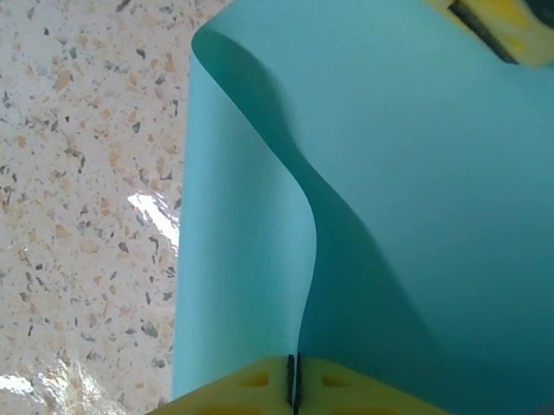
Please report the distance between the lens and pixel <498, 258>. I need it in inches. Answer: 3.2 in
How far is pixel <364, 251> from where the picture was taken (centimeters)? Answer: 9.0 cm
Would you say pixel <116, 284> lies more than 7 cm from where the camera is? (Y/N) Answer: Y
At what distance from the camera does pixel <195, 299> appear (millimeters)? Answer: 103 mm
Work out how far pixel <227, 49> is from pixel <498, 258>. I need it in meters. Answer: 0.068 m
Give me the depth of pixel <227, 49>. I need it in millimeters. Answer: 99 mm
